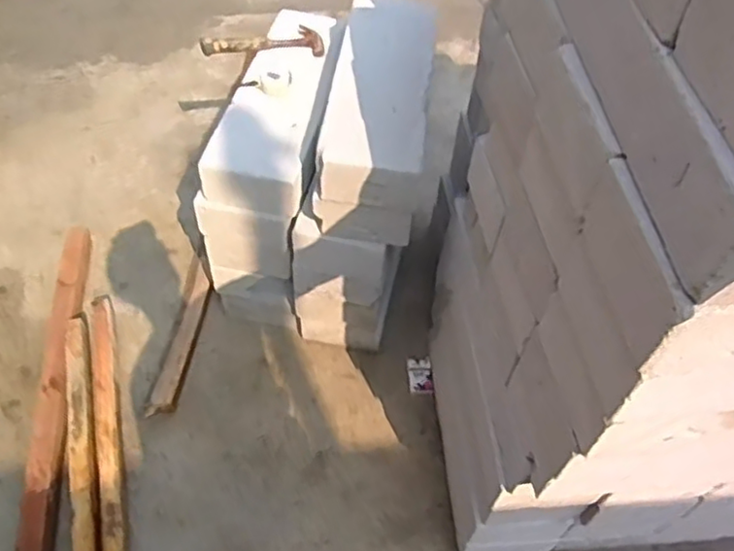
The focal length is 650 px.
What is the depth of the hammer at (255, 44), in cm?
154.0
